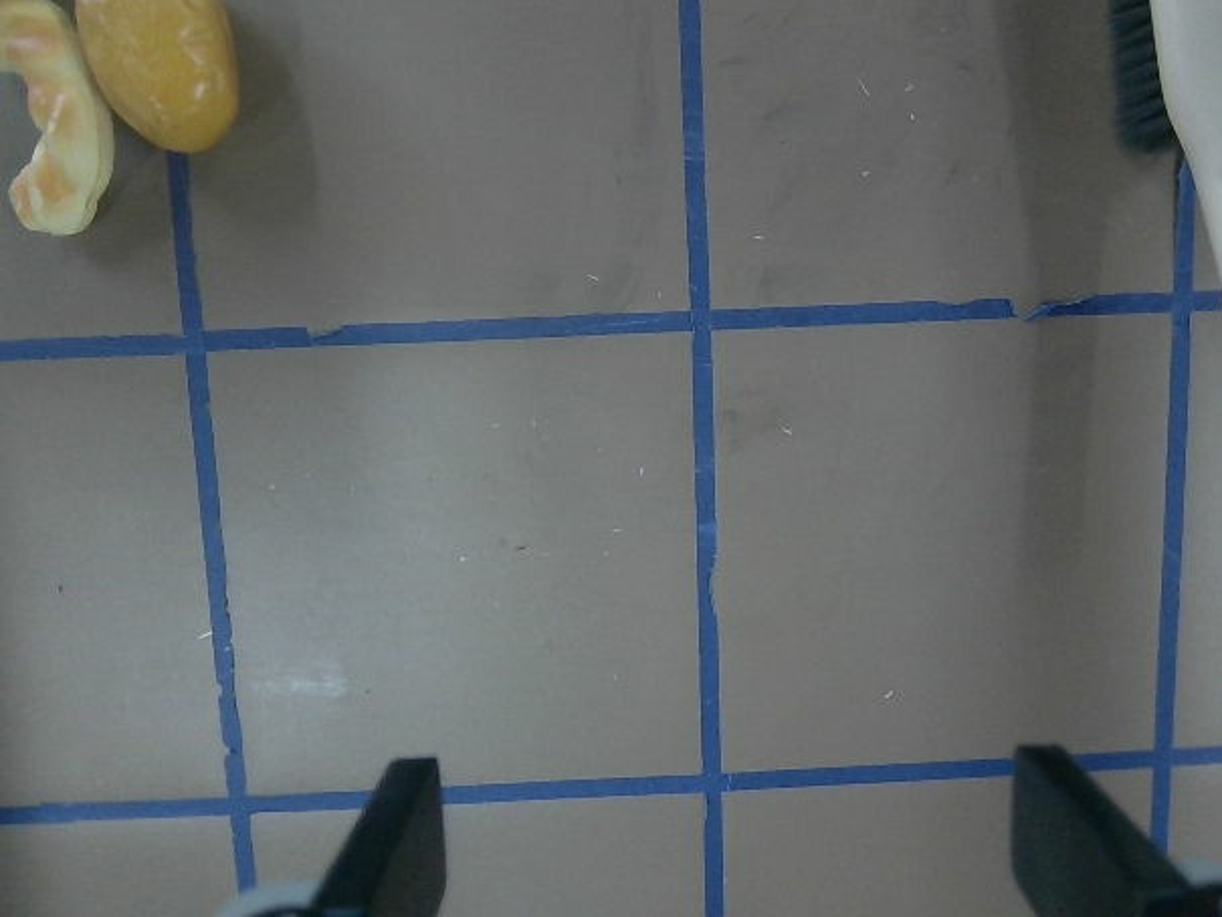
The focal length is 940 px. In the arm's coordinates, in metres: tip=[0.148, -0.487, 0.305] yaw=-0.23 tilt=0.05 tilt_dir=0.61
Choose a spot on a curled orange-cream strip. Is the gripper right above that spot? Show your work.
Curled orange-cream strip: at (55, 190)
Going straight down, the gripper lands at: (660, 511)
Offset right in the image ≈ -0.258 m
Offset up in the image ≈ 0.152 m
Image right, in the arm's axes = (cos(yaw), sin(yaw)) = (cos(-0.23), sin(-0.23)) = (0.974, -0.228)
Image up, in the arm's axes = (-sin(yaw), cos(yaw)) = (0.228, 0.974)
Move = offset right * image right + offset up * image up = -0.258 * (0.974, -0.228) + 0.152 * (0.228, 0.974) = (-0.217, 0.207) m
Goal = tip + move = (0.148, -0.487) + (-0.217, 0.207) = (-0.069, -0.280) m
Distance to move = sqrt((-0.217)^2 + 0.207^2) = 0.300 m
Lined up (within 0.02 m)? 0.300 >= 0.02, so no
